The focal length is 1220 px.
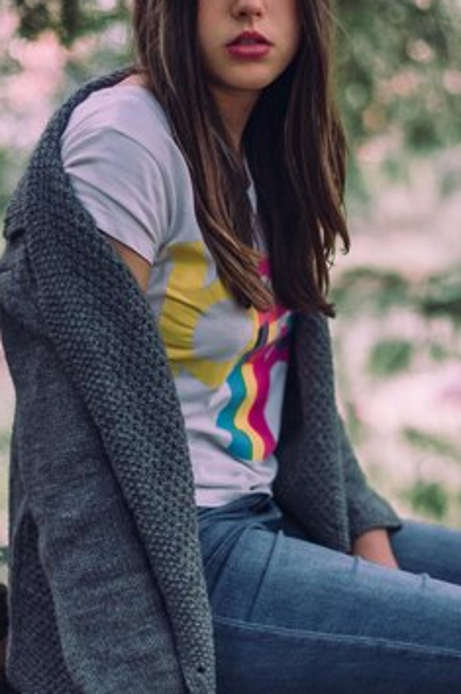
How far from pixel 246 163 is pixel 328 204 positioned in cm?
17

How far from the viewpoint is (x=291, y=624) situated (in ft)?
6.24

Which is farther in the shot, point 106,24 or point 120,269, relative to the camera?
point 106,24

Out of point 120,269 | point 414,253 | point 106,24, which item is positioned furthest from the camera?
point 414,253

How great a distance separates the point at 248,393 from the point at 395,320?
11.0 ft

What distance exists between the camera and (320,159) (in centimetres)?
226

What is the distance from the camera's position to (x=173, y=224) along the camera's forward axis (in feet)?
6.51

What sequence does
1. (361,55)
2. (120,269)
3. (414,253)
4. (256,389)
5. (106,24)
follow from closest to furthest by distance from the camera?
(120,269), (256,389), (106,24), (361,55), (414,253)

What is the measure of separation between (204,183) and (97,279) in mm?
268

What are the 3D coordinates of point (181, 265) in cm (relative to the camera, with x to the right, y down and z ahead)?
(-8, -13, 202)

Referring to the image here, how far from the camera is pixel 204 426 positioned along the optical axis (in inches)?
82.4

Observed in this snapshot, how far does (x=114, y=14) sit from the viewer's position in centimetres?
360

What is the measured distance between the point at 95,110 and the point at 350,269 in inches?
148

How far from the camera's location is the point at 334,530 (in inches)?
92.3

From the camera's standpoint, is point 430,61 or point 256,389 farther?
point 430,61

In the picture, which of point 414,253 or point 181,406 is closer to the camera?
point 181,406

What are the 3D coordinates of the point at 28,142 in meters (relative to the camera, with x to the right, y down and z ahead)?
(-0.99, -1.01, 6.04)

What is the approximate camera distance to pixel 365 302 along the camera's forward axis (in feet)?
18.0

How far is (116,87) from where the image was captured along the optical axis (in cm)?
201

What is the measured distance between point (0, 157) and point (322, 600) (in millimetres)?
4057

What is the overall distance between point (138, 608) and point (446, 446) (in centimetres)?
356

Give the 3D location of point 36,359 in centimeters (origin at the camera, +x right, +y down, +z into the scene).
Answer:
(-30, 2, 193)

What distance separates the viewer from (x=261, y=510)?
2.21 m
